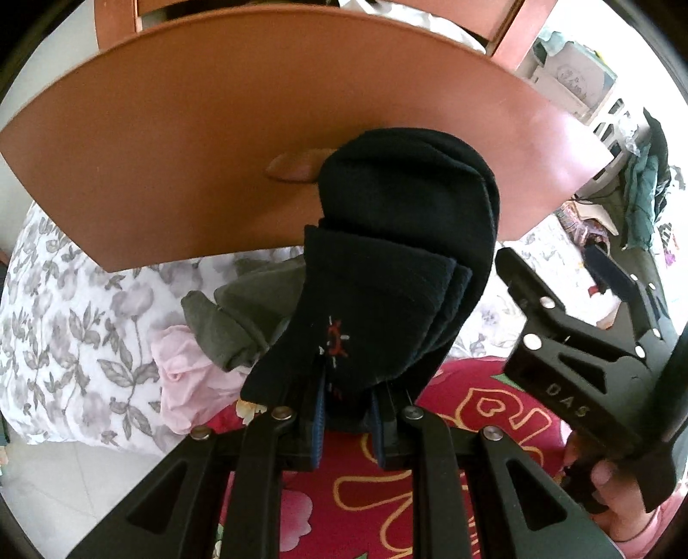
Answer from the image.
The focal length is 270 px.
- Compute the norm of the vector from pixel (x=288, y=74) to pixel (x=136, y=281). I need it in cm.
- That's roughly 30.7 cm.
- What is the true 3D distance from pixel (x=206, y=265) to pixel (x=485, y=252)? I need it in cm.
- approx 29.0 cm
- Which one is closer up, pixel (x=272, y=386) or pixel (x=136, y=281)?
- Pixel (x=272, y=386) is the nearer one.
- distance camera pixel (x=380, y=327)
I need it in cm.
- Its depth is about 8.7 cm.
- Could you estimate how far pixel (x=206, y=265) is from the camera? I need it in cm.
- 27.9 cm or so.
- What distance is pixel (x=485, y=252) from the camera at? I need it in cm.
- Its depth is about 7.8 cm.
